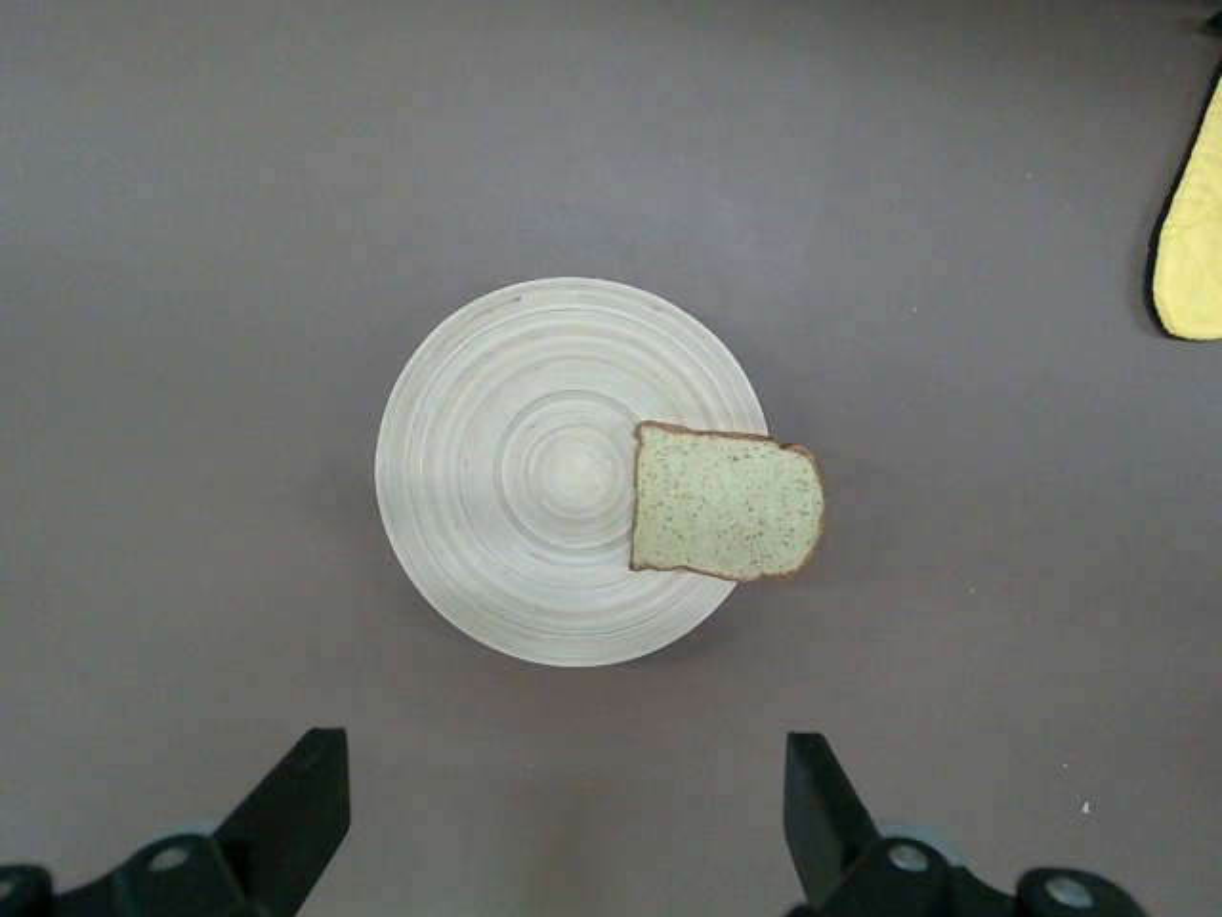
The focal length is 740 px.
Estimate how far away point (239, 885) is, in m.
0.108
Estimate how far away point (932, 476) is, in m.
0.591
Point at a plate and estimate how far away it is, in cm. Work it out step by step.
Pixel: (516, 409)
Edge pixels: (524, 657), (605, 282)
Apparent size = √((605 - 524)² + (657 - 282)²) = 384 px
Actual size ≈ 29.3 cm
Depth = focal length · actual size / apparent size = 740 · 29.3 / 384 = 56.5 cm
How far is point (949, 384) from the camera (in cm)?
57.9
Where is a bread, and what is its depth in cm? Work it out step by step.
Pixel: (728, 501)
Edge pixels: (637, 494), (823, 515)
Apparent size = √((823 - 637)² + (515 - 494)²) = 187 px
Actual size ≈ 13.7 cm
Depth = focal length · actual size / apparent size = 740 · 13.7 / 187 = 54.2 cm
